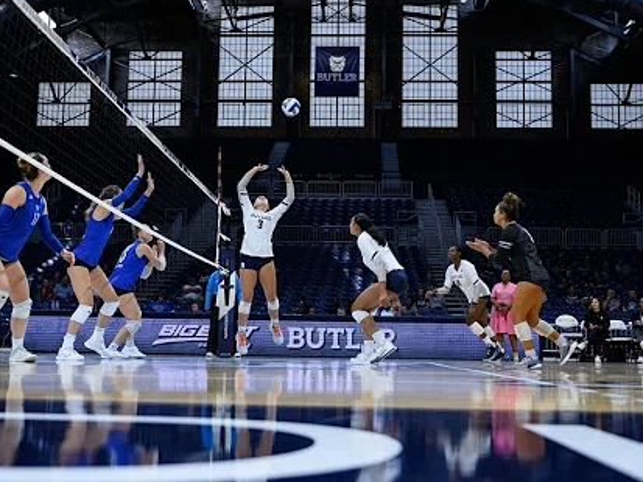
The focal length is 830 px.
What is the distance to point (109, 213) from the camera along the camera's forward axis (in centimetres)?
773

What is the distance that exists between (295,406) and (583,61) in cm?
2821

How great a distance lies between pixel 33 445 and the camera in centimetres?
151

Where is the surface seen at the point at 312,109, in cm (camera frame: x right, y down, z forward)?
(-32, -448, 2840)

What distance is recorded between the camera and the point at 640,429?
6.77 ft

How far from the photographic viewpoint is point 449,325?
1427 centimetres

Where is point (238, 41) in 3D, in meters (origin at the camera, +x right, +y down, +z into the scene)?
(-2.85, -6.90, 28.63)

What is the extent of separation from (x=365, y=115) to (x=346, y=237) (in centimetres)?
582

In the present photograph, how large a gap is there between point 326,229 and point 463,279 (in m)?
13.2

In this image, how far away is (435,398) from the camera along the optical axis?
10.4 ft

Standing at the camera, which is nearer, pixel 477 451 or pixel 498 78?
pixel 477 451

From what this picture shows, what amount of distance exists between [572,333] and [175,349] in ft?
26.3

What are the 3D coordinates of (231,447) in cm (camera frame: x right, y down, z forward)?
(-17, 40, 159)

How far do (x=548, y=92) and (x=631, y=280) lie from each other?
8396 mm

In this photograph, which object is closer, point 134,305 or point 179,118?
point 134,305

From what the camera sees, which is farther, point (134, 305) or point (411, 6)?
point (411, 6)

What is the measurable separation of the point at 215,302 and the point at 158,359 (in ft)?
5.31

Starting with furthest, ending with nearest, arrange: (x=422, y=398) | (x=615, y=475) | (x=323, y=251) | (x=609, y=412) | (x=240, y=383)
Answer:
(x=323, y=251) → (x=240, y=383) → (x=422, y=398) → (x=609, y=412) → (x=615, y=475)

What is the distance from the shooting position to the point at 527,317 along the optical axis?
8.25 m

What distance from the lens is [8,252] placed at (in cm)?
641

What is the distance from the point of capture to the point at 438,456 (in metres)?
1.49

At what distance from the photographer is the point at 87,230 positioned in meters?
7.91

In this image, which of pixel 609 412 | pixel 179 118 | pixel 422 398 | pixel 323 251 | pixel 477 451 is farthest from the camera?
pixel 179 118
